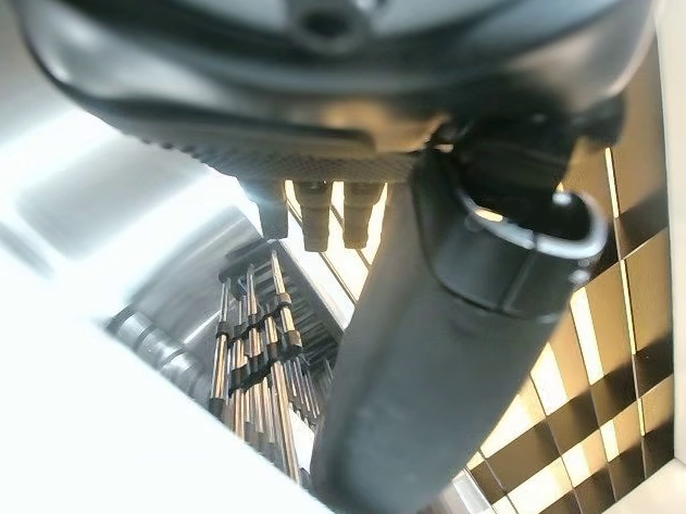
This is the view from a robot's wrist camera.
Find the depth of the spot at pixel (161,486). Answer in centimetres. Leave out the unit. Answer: 6.0
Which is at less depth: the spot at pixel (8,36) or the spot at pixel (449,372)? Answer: spot at pixel (449,372)
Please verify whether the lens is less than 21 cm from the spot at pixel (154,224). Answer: no
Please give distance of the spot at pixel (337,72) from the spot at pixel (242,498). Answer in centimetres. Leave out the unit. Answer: 9.4
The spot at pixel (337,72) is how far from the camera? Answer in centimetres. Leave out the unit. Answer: 4.7
